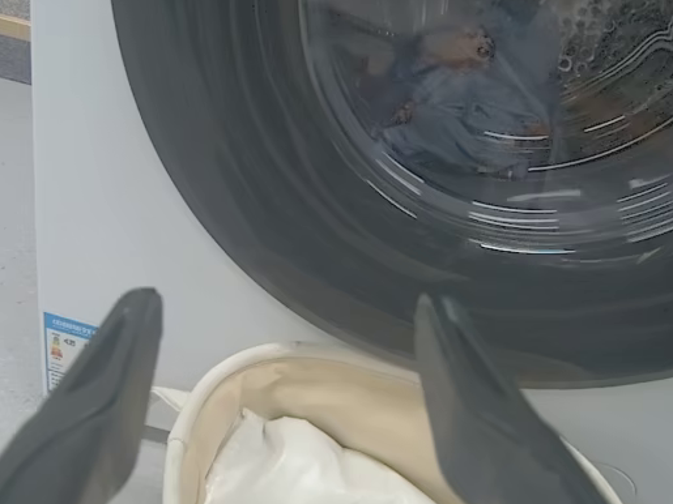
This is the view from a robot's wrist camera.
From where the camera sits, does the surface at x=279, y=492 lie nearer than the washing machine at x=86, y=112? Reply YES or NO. NO.
